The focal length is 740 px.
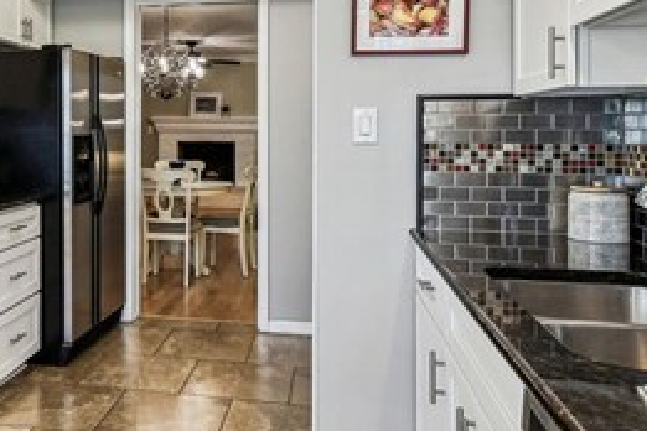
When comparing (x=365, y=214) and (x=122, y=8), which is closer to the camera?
(x=365, y=214)

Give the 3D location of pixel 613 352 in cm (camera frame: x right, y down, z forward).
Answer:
(61, 29, 187)

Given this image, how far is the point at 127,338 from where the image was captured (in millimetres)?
4161

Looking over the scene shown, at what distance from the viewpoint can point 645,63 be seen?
2013 mm

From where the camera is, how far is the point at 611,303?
6.77ft

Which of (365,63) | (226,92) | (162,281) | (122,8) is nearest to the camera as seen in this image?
(365,63)

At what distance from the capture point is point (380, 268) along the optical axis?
264 centimetres

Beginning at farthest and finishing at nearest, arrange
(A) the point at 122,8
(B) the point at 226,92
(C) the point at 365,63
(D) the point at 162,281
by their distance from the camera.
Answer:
(B) the point at 226,92, (D) the point at 162,281, (A) the point at 122,8, (C) the point at 365,63

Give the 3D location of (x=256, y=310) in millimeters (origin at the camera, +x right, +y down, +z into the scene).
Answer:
(-457, 594, 4840)

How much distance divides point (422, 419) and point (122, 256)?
243 cm

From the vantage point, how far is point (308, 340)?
4.41 m

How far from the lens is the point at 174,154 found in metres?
9.56

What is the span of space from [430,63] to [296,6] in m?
2.02

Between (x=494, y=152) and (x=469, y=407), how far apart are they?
3.61 feet

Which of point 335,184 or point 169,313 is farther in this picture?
point 169,313

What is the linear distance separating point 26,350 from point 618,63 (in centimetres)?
280

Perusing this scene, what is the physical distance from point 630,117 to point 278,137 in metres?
2.26

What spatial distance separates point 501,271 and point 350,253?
0.71 metres

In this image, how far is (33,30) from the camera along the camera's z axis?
12.9 ft

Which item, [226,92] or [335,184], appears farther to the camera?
[226,92]

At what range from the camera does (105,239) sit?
4.05m

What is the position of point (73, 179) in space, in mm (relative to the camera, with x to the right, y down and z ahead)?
(-1288, -176, 3638)

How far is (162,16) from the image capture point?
6.42 m
